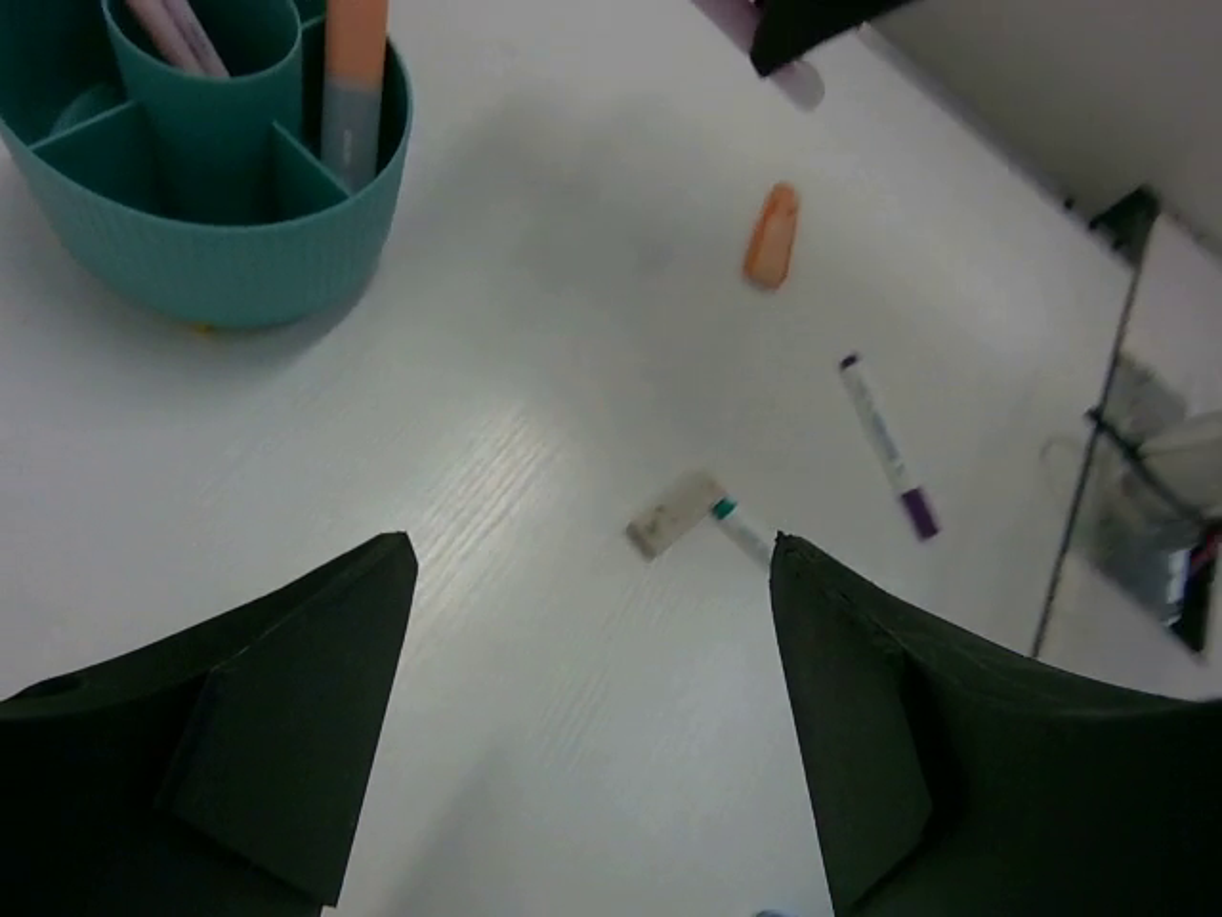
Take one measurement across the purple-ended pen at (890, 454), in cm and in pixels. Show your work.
Actual span ≈ 12.2 cm
Opposite edges: (845, 358), (931, 538)
Apparent span = √((931 - 845)² + (538 - 358)²) = 199 px
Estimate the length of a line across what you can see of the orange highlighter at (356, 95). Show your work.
Actual span ≈ 2.3 cm
Opposite edges: (324, 94), (381, 96)
Apparent span = √((381 - 324)² + (96 - 94)²) = 57 px
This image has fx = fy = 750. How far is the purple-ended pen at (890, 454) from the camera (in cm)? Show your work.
Distance from the camera = focal length · actual span / apparent span = 750 · 12.2 / 199 = 46.0 cm
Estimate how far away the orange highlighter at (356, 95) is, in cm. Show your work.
Distance from the camera = focal length · actual span / apparent span = 750 · 2.3 / 57 = 30.3 cm
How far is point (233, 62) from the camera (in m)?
0.304
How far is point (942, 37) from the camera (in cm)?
68.1
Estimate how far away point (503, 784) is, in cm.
32.1
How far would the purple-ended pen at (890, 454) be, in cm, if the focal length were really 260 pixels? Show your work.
Distance from the camera = focal length · actual span / apparent span = 260 · 12.2 / 199 = 15.9 cm
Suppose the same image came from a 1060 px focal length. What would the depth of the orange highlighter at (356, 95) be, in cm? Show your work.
Distance from the camera = focal length · actual span / apparent span = 1060 · 2.3 / 57 = 42.8 cm
